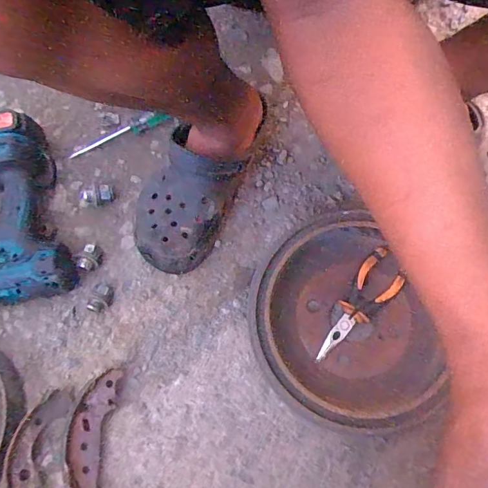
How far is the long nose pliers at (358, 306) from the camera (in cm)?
49.8
